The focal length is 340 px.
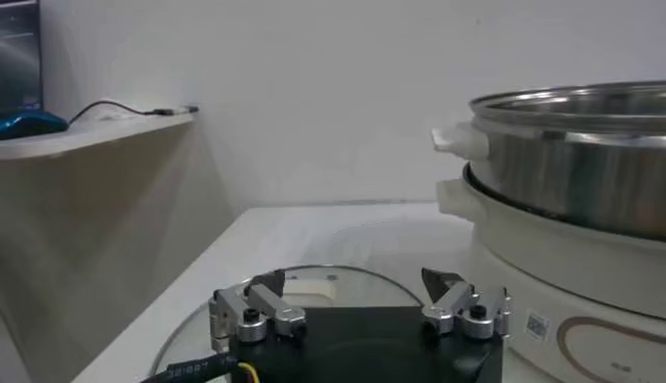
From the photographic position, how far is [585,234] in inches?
8.84

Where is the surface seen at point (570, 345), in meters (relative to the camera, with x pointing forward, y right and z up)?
(0.257, 0.180, -0.112)

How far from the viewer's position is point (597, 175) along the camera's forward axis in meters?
0.21

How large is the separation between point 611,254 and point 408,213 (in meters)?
0.43

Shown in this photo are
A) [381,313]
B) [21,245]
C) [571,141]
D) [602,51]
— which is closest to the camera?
[381,313]

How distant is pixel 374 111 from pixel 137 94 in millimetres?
499

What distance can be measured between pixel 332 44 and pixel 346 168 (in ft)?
0.78

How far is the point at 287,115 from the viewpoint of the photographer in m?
0.69

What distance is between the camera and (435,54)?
61.4 cm

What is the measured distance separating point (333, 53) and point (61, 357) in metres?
1.18

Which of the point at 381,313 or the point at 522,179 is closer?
the point at 381,313

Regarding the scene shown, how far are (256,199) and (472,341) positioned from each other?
25.93 inches

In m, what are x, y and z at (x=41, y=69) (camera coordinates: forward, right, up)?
(0.704, -0.604, 0.264)

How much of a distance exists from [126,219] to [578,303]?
35.05 inches

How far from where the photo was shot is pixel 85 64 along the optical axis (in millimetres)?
716

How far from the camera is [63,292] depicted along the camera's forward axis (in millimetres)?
934

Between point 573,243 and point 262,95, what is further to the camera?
point 262,95

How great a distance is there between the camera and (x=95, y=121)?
25.32 inches

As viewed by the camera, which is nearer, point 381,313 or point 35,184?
point 381,313

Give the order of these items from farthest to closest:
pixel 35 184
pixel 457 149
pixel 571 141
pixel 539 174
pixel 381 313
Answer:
pixel 35 184, pixel 457 149, pixel 539 174, pixel 571 141, pixel 381 313

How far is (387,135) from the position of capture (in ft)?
2.22

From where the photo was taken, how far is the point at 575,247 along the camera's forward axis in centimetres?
23.8

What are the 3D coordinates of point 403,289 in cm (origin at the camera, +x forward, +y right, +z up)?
(41.7, 8.5, -11.3)
